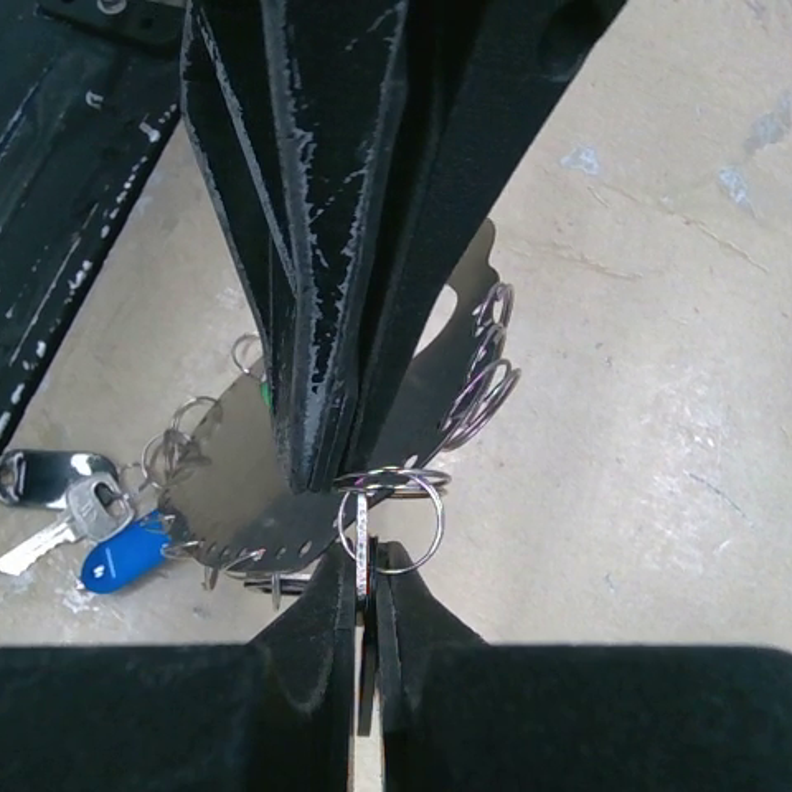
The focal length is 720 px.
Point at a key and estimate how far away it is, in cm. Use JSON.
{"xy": [98, 512], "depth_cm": 27.4}
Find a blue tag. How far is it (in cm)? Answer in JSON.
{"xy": [127, 553], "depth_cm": 26.3}
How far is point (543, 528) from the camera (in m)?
0.28
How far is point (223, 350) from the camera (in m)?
0.29
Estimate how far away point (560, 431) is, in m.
0.29
